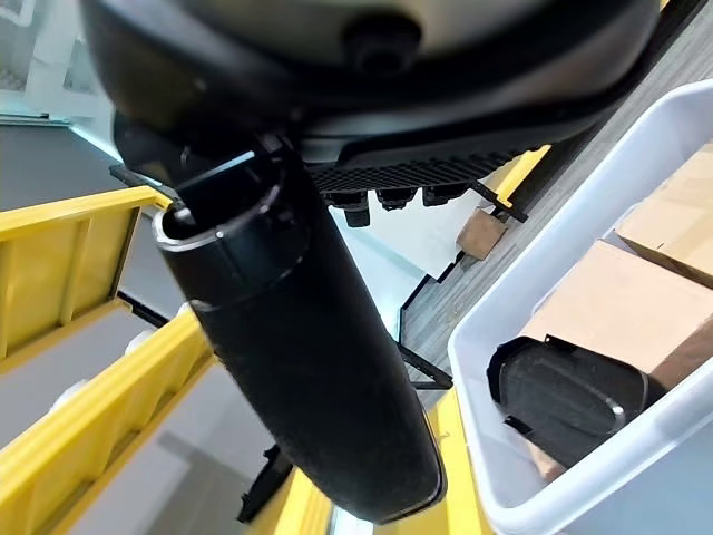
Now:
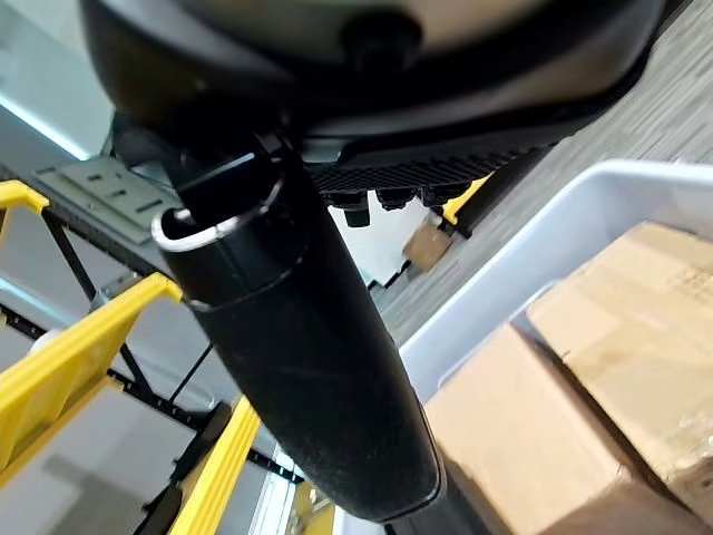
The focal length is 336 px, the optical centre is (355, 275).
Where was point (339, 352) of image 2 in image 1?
on the gripper
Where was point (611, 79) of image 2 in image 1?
on the gripper
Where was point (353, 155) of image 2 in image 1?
on the gripper
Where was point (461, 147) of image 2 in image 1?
on the gripper
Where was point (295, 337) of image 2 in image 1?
on the gripper
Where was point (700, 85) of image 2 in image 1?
out of view
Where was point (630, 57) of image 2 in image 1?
on the gripper
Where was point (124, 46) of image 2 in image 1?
on the gripper
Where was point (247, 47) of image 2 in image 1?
on the gripper
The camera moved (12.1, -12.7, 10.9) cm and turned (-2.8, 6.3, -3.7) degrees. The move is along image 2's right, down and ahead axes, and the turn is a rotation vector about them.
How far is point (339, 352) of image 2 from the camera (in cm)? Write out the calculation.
Match in image 1: it moves with the camera, so can't triangulate
Estimated depth ≈ 6.8 cm
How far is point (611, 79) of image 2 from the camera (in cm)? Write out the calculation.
Match in image 1: it moves with the camera, so can't triangulate
Estimated depth ≈ 5.5 cm
